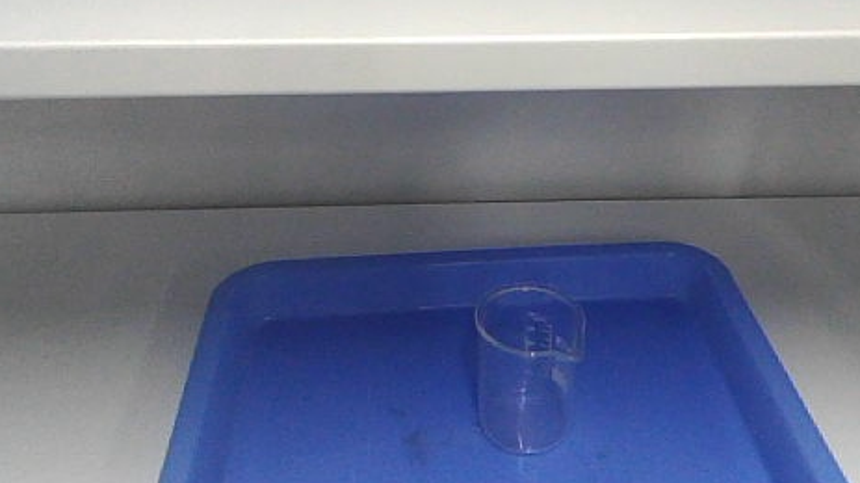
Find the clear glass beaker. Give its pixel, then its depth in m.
(524, 383), 0.531 m
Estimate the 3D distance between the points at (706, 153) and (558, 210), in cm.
12.8
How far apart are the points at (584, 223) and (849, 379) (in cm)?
22.3
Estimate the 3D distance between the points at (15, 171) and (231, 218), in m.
0.17
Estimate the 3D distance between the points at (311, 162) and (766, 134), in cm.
36.2
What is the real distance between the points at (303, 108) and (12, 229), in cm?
23.8
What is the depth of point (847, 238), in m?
0.69
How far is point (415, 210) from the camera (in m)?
0.72
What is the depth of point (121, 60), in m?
0.29
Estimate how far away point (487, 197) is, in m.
0.74
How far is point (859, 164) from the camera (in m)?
0.75
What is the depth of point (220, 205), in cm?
72.7
